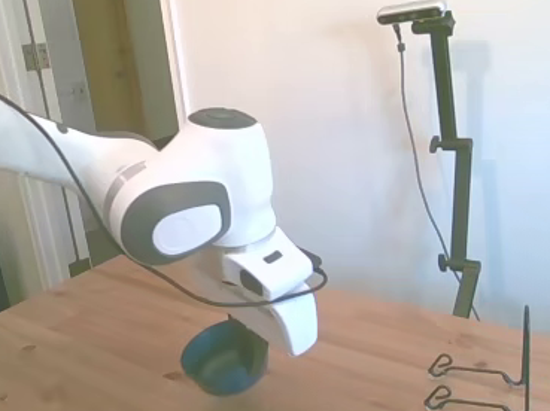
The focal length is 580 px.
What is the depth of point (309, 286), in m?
0.614
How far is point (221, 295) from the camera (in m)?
0.700
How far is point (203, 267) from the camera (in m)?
0.717
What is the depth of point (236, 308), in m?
0.682
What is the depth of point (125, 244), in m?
0.550
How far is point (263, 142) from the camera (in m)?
0.583
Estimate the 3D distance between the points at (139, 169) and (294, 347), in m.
0.246
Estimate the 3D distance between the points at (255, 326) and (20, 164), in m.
0.311
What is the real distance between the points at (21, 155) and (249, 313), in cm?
30.1
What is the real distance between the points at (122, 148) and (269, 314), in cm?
23.8
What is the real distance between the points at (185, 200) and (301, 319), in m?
0.183
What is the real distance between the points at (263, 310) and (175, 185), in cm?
18.7
